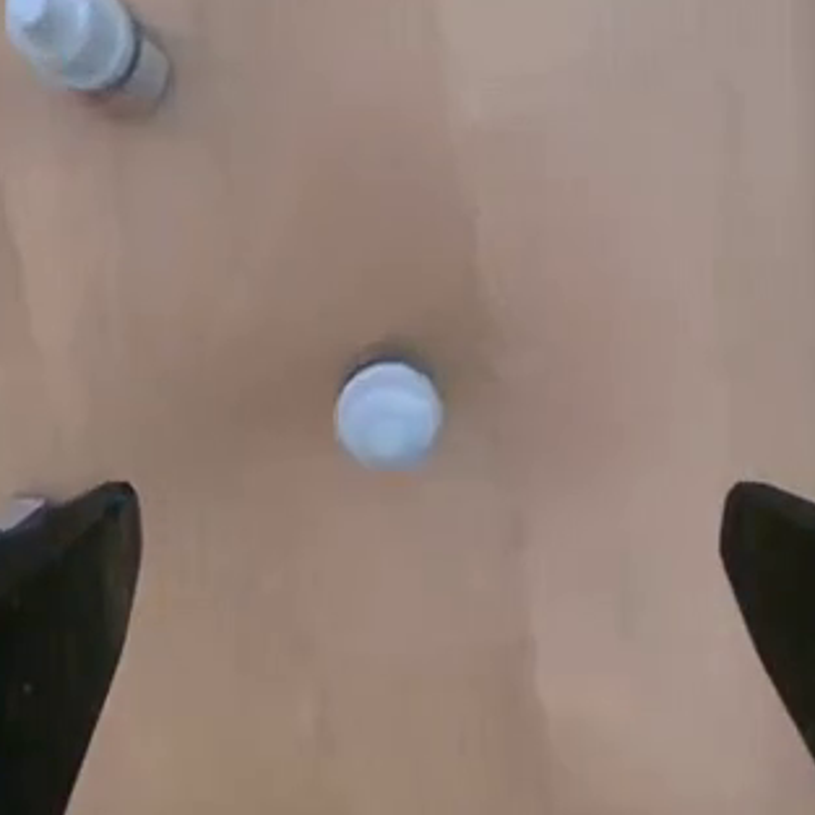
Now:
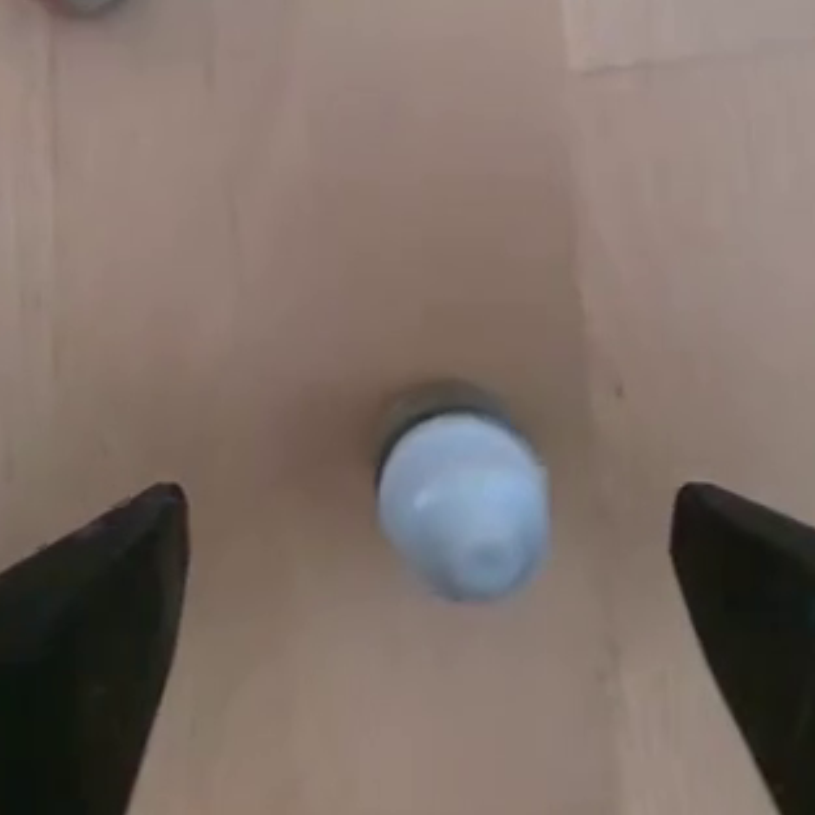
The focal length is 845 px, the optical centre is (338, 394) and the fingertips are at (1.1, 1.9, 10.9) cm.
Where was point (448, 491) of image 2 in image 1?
[371, 405]
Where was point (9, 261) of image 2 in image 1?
[90, 280]
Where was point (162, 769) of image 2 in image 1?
[195, 639]
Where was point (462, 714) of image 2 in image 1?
[409, 570]
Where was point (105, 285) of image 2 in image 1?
[154, 293]
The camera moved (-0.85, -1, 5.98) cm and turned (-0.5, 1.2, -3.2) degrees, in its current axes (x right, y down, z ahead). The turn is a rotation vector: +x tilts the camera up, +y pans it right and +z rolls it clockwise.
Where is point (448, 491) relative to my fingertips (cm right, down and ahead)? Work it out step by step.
Match in image 1: (371, 405)
Lens distortion: small
With the camera's turn undone = (371, 405) rotated by (0.5, -1.2, 3.2) degrees = (353, 399)
Shift in x = 353 - 448 = -95 px
Pixels from centre = 353 - 338 = 15 px
Depth = (focal length * move right - pixels from centre * move ahead) / shift = (845 * (-0.85) - 15 * 5.98) / (-95) = (-718.25 - 89.7) / (-95) = -807.95 / (-95) = 8.5 cm
Right of the camera = (x - centre x) * depth / focal length = (448 - 338) * 8.5 / 845 = 1.1 cm
Down from the camera = (y - centre y) * depth / focal length = (491 - 394) * 8.5 / 845 = 1.0 cm
From the fingertips = (right, down, depth) - fingertips = (1.1, 1.0, 8.5) - (1.1, 1.9, 10.9) = (0.0, -0.9, -2.4) cm
If I closed now, would that point be between the fingertips? maybe
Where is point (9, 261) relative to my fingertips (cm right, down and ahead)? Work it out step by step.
Match in image 1: (90, 280)
Lens distortion: small
With the camera's turn undone = (90, 280) rotated by (0.5, -1.2, 3.2) degrees = (77, 257)
Shift in x = 77 - 9 = 68 px
Pixels from centre = 77 - 338 = -261 px
Depth = (focal length * move right - pixels from centre * move ahead) / shift = (845 * (-0.85) - (-261) * 5.98) / 68 = (-718.25 - (-1560.78)) / 68 = 842.53 / 68 = 12.4 cm
Right of the camera = (x - centre x) * depth / focal length = (9 - 338) * 12.4 / 845 = -4.8 cm
Down from the camera = (y - centre y) * depth / focal length = (261 - 394) * 12.4 / 845 = -2.0 cm
From the fingertips = (right, down, depth) - fingertips = (-4.8, -2.0, 12.4) - (1.1, 1.9, 10.9) = (-5.9, -3.9, 1.5) cm
If I closed now, would that point be between the fingertips? no
